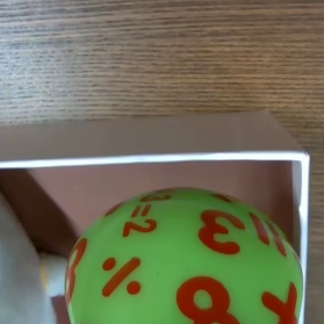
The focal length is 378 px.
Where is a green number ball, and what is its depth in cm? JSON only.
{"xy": [188, 303], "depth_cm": 6.7}
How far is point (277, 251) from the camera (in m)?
0.079
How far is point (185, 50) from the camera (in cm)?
16.6
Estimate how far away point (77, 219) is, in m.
0.198
